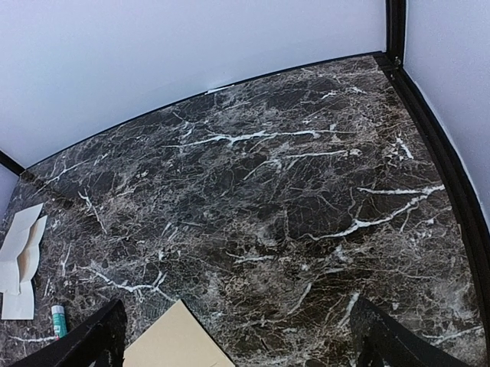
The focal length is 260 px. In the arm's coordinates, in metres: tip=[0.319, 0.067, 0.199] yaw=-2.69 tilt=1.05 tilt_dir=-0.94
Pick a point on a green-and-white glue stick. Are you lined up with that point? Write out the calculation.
Green-and-white glue stick: at (57, 310)
Where the gripper would land if lowered vertically: (296, 326)
Error right in the picture ~ -0.388 m
Error up in the picture ~ -0.001 m
Picture right, in the arm's axes = (cos(yaw), sin(yaw)) = (cos(-2.69), sin(-2.69)) = (-0.900, -0.436)
Picture up, in the arm's axes = (-sin(yaw), cos(yaw)) = (0.436, -0.900)
Move = error right * picture right + error up * picture up = -0.388 * (-0.900, -0.436) + (-0.001) * (0.436, -0.900) = (0.349, 0.170) m
Goal = tip + move = (0.319, 0.067) + (0.349, 0.170) = (0.668, 0.237) m
Length of the move = sqrt(0.349**2 + 0.170**2) = 0.388 m
Lined up (within 0.02 m)? 0.388 >= 0.02, so no
